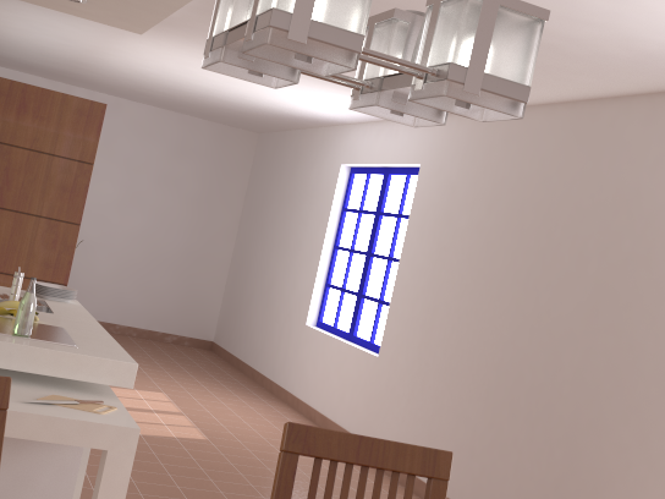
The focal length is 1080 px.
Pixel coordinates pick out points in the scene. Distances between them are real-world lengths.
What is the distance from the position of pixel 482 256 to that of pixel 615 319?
154cm

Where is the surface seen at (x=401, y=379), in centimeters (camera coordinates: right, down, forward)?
(47, 89, 740)

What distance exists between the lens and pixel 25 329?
169 inches

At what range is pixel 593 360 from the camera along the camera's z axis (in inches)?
210

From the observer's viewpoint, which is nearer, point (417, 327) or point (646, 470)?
point (646, 470)

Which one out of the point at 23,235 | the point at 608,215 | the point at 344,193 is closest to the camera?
the point at 608,215

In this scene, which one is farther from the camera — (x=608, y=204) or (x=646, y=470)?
(x=608, y=204)

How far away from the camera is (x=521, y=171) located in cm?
643

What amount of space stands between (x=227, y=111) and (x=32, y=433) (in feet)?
24.1

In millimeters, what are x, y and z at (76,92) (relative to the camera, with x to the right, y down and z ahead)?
(-2697, -1656, 11616)

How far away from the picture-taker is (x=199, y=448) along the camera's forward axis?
683cm

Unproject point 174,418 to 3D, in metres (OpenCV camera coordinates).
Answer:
(-1.11, 1.19, 7.64)

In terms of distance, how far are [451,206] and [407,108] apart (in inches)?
233

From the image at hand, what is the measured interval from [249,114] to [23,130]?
3.77 meters

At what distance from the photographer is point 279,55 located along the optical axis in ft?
3.89

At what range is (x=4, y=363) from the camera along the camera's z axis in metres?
4.08

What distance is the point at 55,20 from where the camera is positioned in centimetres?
740

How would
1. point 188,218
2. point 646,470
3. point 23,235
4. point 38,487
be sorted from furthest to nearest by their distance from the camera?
point 188,218 > point 23,235 > point 646,470 > point 38,487

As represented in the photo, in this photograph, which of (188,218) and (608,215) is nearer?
(608,215)

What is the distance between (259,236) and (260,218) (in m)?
0.22

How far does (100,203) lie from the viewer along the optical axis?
38.6ft

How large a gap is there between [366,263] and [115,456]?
509cm

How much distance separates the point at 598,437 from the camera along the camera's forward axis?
5.16 metres
